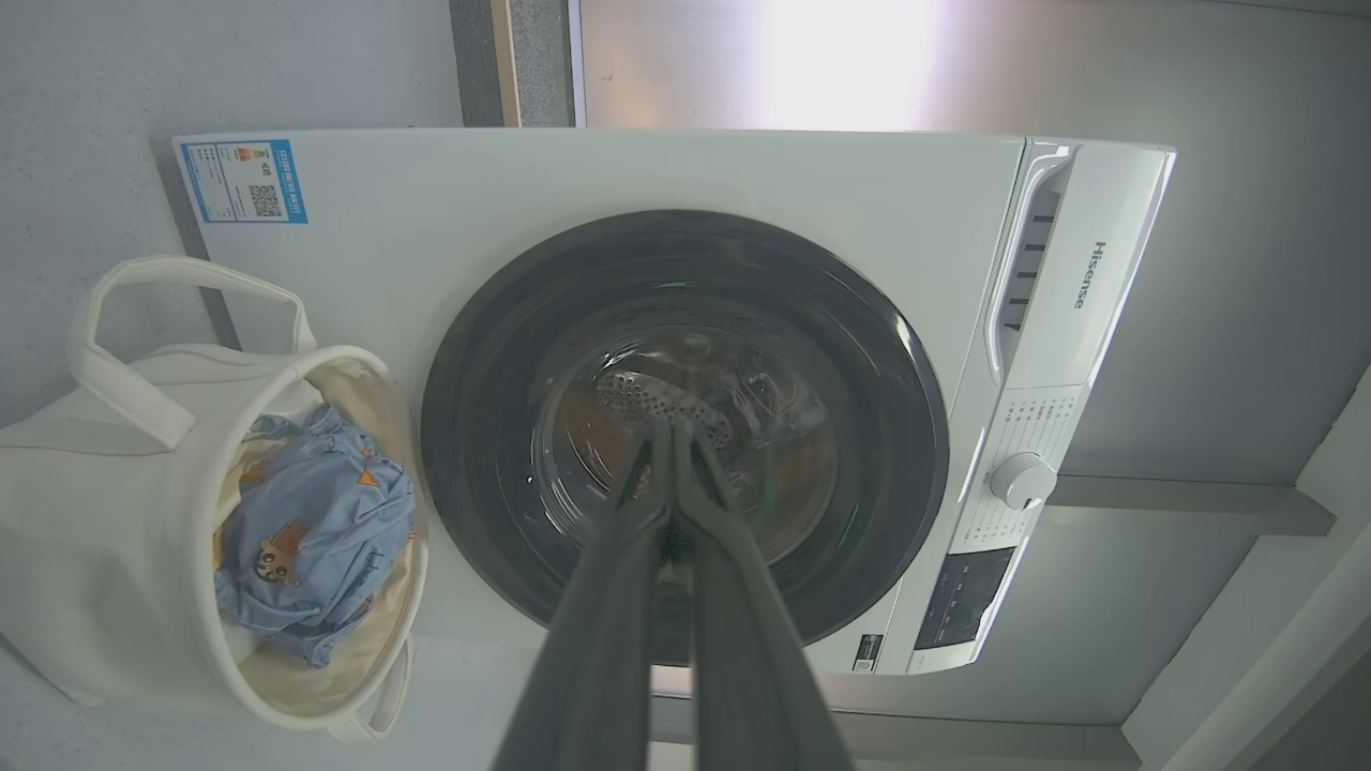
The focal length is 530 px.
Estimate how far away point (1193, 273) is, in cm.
108.5
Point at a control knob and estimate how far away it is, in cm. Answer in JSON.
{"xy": [1021, 480], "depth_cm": 47.4}
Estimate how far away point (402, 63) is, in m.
0.719
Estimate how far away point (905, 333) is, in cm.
39.2
